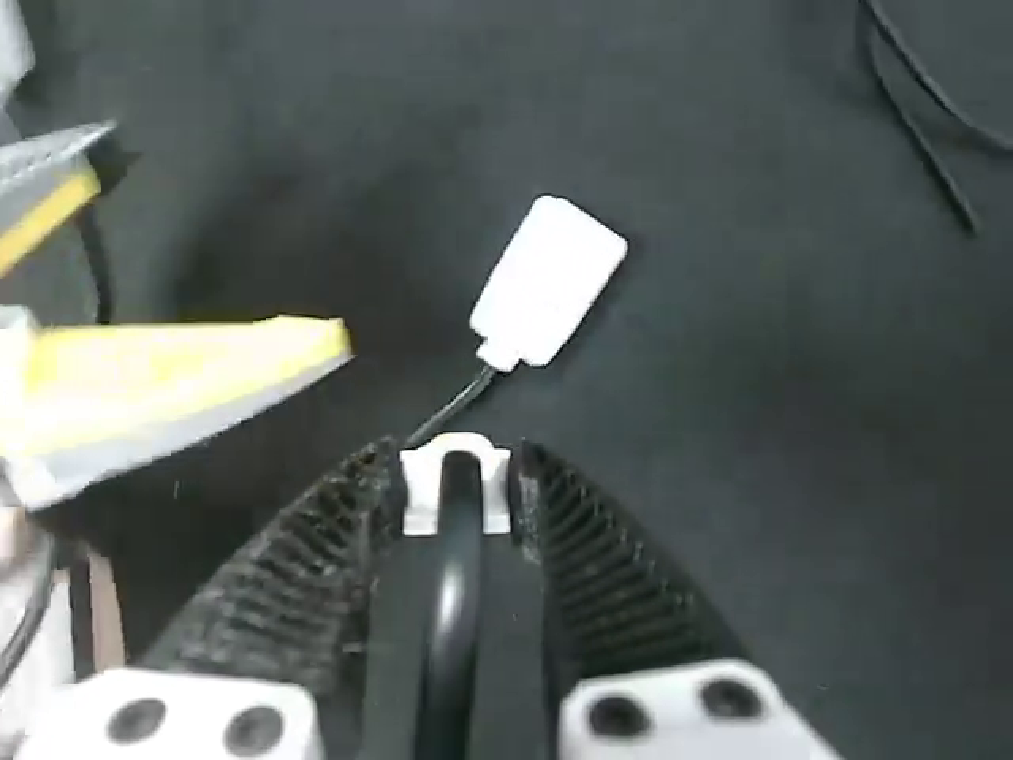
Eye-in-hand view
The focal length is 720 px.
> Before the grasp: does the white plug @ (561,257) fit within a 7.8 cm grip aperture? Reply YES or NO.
YES.
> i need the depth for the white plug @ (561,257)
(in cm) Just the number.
22.7
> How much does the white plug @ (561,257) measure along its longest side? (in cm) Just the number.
5.8
